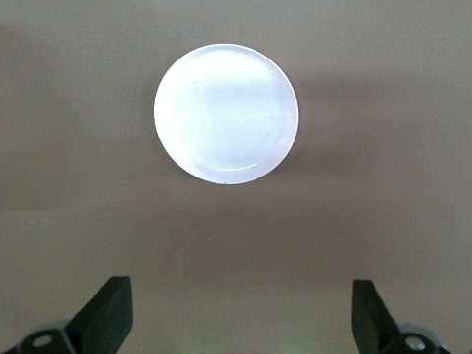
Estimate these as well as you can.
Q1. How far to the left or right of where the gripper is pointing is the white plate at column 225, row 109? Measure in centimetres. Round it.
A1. Approximately 4 cm left.

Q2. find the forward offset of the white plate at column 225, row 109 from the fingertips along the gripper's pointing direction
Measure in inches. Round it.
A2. It's 14 in.

